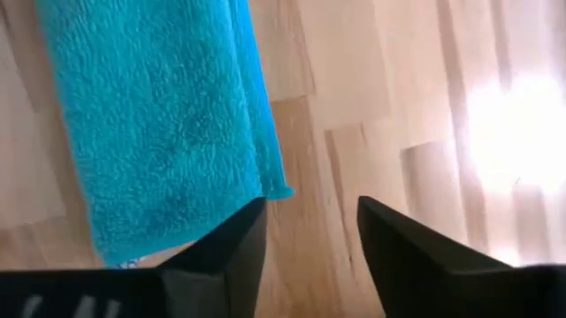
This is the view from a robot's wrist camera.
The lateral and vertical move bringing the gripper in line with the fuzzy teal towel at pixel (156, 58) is 6.9 cm left and 5.3 cm up.
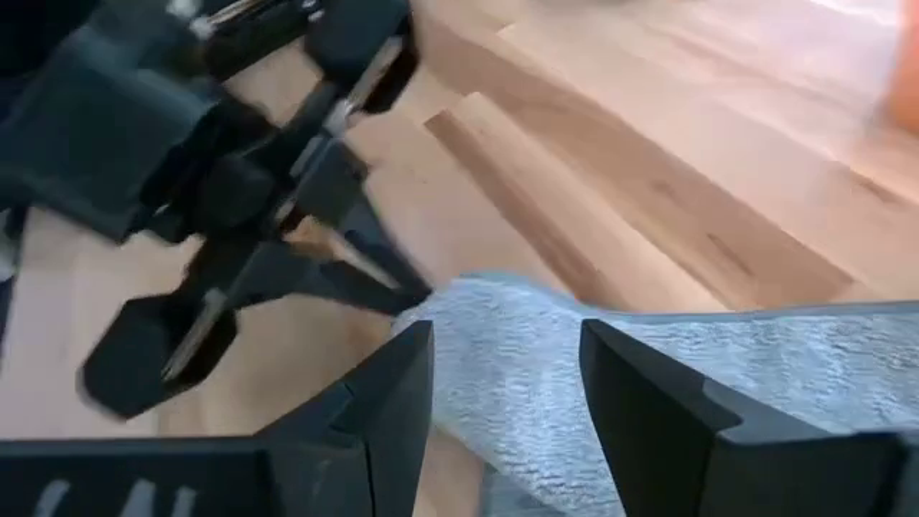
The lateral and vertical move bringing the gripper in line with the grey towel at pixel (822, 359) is 11.5 cm right and 3.5 cm down.
